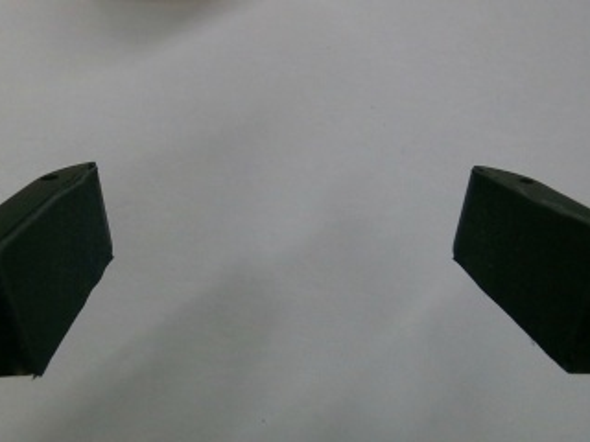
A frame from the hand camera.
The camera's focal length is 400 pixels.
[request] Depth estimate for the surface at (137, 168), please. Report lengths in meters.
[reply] About 0.160m from the camera.
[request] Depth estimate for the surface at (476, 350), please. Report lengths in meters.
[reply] About 0.143m from the camera.
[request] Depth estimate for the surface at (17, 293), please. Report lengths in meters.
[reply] About 0.060m from the camera.
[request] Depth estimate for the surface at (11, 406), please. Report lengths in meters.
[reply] About 0.114m from the camera.
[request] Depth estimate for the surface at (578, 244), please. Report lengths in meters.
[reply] About 0.070m from the camera.
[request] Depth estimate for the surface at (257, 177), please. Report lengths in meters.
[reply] About 0.165m from the camera.
